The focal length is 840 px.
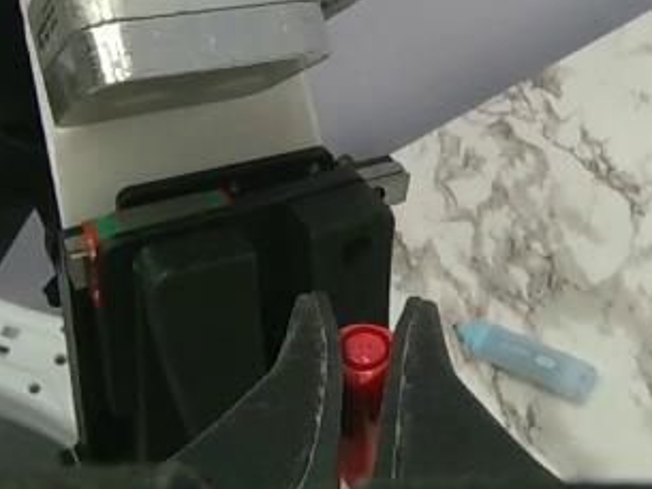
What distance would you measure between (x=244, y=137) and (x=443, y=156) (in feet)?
1.622

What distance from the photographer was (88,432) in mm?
206

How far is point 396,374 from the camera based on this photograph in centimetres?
10.5

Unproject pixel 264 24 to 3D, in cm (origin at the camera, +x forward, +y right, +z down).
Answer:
(13.3, -1.0, -3.5)

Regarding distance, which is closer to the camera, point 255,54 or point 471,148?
point 255,54

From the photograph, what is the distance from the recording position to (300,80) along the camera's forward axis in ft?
0.602

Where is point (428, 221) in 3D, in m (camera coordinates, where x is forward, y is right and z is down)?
(0.626, 0.077, -0.018)

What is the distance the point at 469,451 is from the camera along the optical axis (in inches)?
3.16

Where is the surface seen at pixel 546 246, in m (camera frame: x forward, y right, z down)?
(0.558, 0.149, 0.001)

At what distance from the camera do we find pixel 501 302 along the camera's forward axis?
548 millimetres

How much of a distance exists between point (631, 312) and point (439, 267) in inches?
5.72

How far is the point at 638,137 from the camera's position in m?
0.574

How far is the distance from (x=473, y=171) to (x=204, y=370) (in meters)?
0.491

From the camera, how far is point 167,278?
0.159 metres

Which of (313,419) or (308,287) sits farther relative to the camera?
(308,287)

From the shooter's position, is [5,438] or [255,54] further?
[5,438]

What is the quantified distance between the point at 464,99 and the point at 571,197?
0.585 feet

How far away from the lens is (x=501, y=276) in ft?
1.843

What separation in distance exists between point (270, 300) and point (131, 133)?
1.79 inches

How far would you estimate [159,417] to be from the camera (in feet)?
0.604

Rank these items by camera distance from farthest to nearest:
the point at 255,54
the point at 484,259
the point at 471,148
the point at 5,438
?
the point at 5,438, the point at 471,148, the point at 484,259, the point at 255,54

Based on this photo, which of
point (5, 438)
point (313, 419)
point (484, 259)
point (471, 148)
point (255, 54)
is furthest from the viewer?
point (5, 438)

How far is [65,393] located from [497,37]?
44.0 cm
